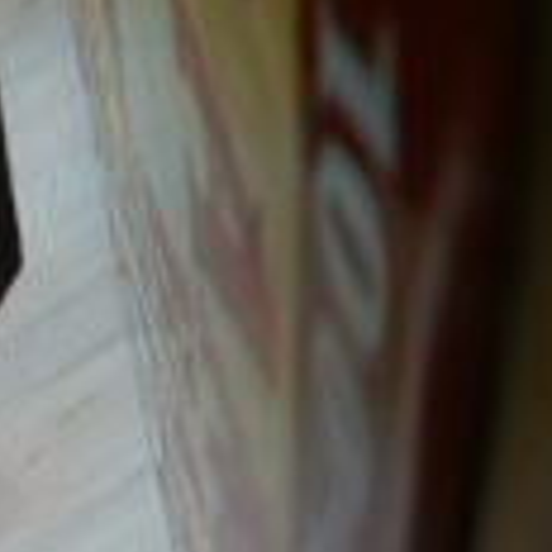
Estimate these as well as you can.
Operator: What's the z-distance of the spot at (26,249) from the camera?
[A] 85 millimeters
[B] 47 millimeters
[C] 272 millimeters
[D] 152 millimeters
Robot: D
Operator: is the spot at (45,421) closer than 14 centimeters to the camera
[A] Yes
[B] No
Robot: B
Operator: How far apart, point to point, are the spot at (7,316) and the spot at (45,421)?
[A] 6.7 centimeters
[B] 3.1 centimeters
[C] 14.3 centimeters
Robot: B
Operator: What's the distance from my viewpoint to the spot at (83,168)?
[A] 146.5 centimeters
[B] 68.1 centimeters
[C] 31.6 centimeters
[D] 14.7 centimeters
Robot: D
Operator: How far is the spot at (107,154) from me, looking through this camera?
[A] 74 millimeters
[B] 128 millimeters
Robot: B
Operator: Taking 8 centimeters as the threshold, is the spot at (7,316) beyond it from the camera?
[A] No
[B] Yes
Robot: B
